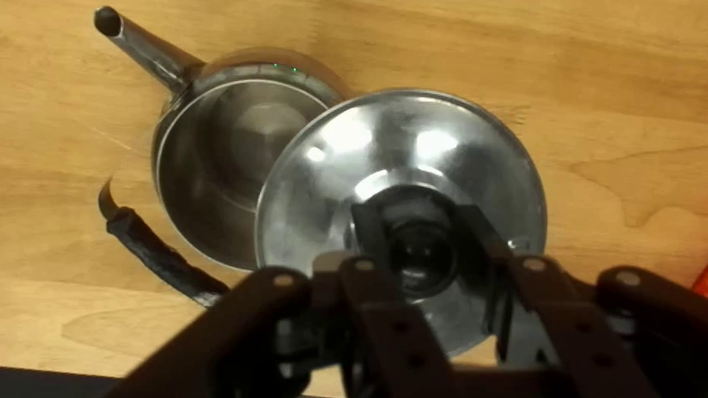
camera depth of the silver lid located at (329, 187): 18 centimetres
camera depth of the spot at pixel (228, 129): 29 centimetres
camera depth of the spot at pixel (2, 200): 33 centimetres
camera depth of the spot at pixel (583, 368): 9 centimetres
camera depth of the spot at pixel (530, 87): 32 centimetres
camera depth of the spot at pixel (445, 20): 31 centimetres
